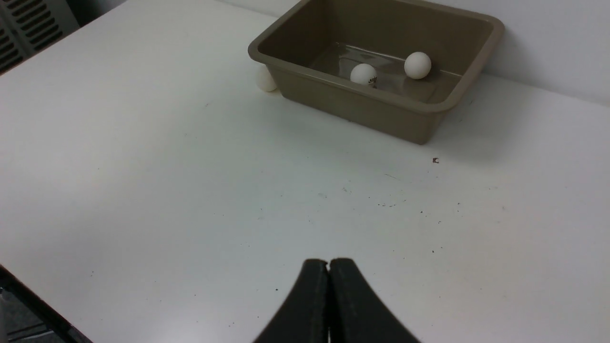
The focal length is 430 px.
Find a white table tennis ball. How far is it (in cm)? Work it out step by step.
Pixel: (418, 63)
Endpoints: (404, 65), (431, 65)
Apparent span = 431 - 404 = 27 px
True span ≈ 4.0 cm
Distance = focal length · true span / apparent span = 430 · 4.0 / 27 = 63.7 cm
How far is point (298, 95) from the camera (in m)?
0.650
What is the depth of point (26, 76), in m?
0.784
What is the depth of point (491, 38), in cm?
57.9
